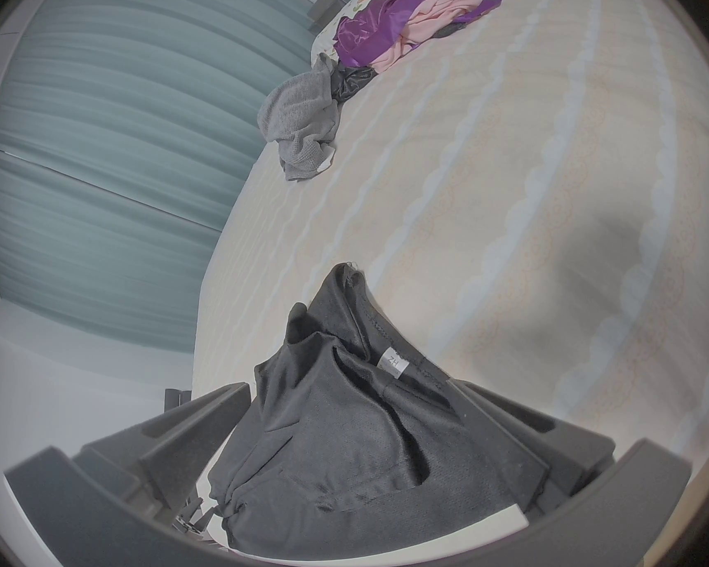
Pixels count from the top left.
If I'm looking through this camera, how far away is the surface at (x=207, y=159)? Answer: 41.9 inches
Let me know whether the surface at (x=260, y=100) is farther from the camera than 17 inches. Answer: yes
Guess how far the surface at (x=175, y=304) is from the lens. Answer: 61.8 inches
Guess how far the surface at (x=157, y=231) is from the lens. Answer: 45.5 inches
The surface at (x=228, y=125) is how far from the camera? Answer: 39.4 inches
